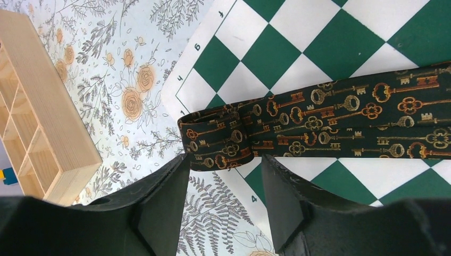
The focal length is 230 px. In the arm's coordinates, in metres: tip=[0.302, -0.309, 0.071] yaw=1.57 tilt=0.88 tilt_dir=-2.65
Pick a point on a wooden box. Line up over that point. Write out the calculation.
Wooden box: at (36, 142)
Going straight down, the gripper lands at: (244, 150)
Offset right in the picture ≈ -0.333 m
Offset up in the picture ≈ -0.024 m, after correcting for the viewing angle (in raw pixels, the point is above the landing spot)
Picture right, in the arm's axes = (cos(yaw), sin(yaw)) = (cos(1.57), sin(1.57)) = (0.001, 1.000)
Picture up, in the arm's axes = (-sin(yaw), cos(yaw)) = (-1.000, 0.001)
Move = offset right × picture right + offset up × picture up = -0.333 × (0.001, 1.000) + (-0.024) × (-1.000, 0.001) = (0.024, -0.333) m
Target = tip + move = (0.302, -0.309) + (0.024, -0.333) = (0.326, -0.642) m
Length of the move = √(0.024² + (-0.333)²) = 0.334 m
Already lined up (within 0.02 m)? 0.334 ≥ 0.02, so no
